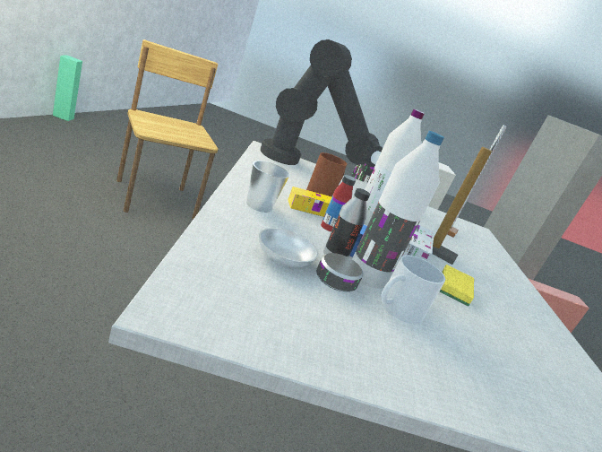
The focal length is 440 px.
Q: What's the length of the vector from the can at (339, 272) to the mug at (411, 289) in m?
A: 0.13 metres
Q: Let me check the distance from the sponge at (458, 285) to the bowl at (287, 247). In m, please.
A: 0.39 metres
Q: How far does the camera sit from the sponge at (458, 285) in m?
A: 0.95 metres
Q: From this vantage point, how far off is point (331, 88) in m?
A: 1.31 metres
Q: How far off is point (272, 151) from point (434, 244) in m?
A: 0.55 metres
